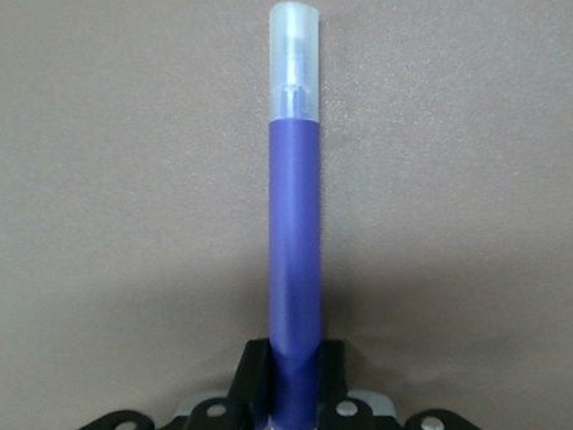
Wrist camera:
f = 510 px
What is the distance between the camera and the surface at (270, 409)? A rough figure will do. Write numbers in words.
fifteen centimetres
How far away from the viewer does the surface at (190, 412) sit? A rough figure will do. Write numbers in words.
thirteen centimetres
the depth at the surface at (336, 302)? A rough figure will do. Write numbers in words.
fifteen centimetres
Give the 3D distance separating the surface at (22, 32) and the surface at (270, 409). A rough figure will do. Write numbers in words.
fourteen centimetres
Depth of the surface at (461, 282) from the viewer? A rough figure will do. Write numbers in words.
fifteen centimetres
Estimate the distance from the camera to the surface at (134, 35). A rough figure will do. Write numbers in words.
sixteen centimetres
Distance of the surface at (505, 324) from the lens? A rough figure will do. Write numbers in words.
fifteen centimetres
